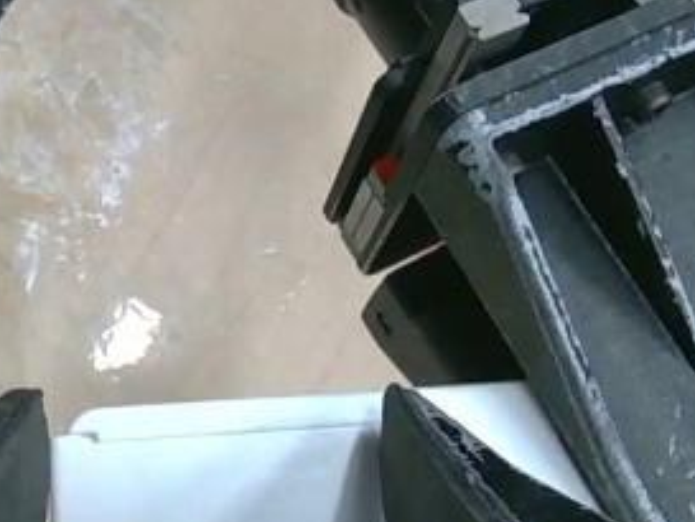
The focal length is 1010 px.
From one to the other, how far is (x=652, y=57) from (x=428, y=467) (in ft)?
0.261

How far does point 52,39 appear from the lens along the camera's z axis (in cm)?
40.3

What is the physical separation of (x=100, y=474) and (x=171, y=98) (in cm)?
30.4

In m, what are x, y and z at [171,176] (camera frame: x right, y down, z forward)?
(-0.073, -0.035, 0.410)

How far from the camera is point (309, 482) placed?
0.475 ft

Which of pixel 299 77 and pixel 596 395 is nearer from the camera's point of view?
pixel 596 395

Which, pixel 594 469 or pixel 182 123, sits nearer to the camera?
pixel 594 469

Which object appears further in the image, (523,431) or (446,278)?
(446,278)

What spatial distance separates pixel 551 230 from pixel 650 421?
0.106 ft

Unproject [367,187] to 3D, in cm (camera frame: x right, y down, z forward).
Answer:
(0.3, -1.3, 18.6)

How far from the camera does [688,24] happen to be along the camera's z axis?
6.47 inches

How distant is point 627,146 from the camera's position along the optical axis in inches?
6.67

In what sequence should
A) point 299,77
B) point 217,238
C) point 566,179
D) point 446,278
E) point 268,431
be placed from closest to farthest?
point 268,431 → point 566,179 → point 446,278 → point 217,238 → point 299,77

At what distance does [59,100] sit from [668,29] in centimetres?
28.6

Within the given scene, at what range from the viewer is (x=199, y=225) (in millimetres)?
410

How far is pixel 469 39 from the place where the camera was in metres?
0.149

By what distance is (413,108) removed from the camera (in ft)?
0.560

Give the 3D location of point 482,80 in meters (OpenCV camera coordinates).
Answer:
(0.019, -0.026, 0.151)

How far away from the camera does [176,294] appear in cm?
39.4

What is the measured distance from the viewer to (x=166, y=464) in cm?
14.1

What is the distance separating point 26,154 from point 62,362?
8.4cm

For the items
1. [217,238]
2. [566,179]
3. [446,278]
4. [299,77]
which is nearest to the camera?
[566,179]

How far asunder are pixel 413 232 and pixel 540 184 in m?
0.029
